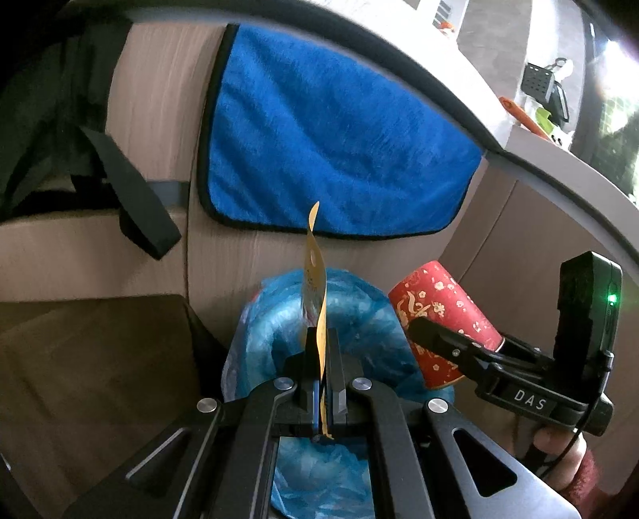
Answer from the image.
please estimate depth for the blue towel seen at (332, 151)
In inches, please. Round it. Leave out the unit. 7
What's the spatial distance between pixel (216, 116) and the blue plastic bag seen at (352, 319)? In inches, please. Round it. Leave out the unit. 10
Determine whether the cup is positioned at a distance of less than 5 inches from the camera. No.
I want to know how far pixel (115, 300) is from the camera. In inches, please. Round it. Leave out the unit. 7
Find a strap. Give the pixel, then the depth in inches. (132, 195), 5 inches
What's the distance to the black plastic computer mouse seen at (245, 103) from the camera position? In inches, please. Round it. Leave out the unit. Not in view.
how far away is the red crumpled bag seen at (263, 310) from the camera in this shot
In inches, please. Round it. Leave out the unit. Not in frame.
